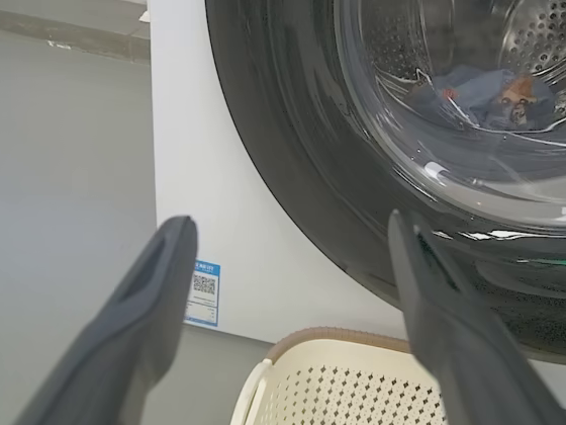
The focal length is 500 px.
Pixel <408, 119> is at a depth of 0.429 m.
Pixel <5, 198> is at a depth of 0.795 m.
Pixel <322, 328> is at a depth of 0.493 m.
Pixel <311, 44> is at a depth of 0.369 m.
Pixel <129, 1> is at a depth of 1.155 m.
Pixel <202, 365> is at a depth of 0.609 m.
